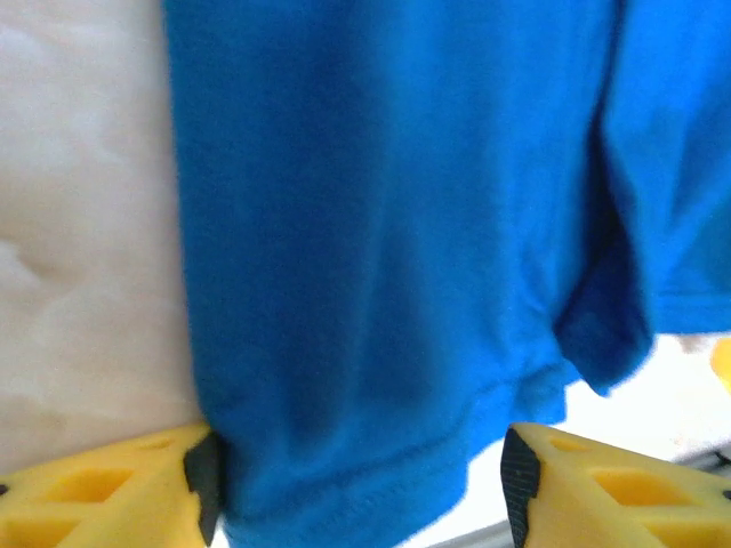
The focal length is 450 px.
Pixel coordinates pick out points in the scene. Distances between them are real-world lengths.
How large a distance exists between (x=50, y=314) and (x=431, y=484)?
0.305ft

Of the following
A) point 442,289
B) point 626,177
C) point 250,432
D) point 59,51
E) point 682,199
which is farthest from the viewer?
point 682,199

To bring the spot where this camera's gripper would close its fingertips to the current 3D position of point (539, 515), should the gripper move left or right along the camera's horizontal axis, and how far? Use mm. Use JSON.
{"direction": "right", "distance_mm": 29}

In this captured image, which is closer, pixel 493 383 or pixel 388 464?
pixel 388 464

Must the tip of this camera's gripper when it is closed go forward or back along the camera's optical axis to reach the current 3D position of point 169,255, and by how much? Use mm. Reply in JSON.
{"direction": "back", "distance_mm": 18}

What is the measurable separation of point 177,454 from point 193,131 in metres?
0.053

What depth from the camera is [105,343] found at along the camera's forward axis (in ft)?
0.242

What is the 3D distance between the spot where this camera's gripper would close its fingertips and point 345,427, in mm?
6

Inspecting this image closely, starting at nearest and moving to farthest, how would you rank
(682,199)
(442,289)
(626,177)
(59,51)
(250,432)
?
(59,51) < (250,432) < (442,289) < (626,177) < (682,199)

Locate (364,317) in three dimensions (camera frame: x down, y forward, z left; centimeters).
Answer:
(0.9, 9.6, -0.1)

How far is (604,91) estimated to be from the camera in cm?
12.3

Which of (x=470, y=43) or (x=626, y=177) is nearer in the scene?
(x=470, y=43)

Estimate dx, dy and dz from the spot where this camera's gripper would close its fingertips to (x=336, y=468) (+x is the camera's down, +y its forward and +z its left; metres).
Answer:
(0.008, 0.006, 0.006)

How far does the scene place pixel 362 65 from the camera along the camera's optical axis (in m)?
0.078

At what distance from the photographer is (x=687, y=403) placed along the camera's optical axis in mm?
277

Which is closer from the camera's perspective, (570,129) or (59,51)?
(59,51)

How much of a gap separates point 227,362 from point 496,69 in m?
0.083

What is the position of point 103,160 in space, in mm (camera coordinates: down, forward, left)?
(-17, 66, 38)

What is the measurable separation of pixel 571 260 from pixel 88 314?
131mm

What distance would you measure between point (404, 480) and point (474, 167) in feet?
0.251

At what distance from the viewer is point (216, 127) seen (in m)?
0.071

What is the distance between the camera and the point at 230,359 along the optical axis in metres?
0.084

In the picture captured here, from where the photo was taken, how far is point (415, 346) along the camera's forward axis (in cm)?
10.4

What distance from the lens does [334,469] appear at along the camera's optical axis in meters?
0.099

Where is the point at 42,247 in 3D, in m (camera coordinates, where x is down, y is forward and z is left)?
(-0.004, 0.065, 0.046)

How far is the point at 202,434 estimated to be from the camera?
0.271 ft
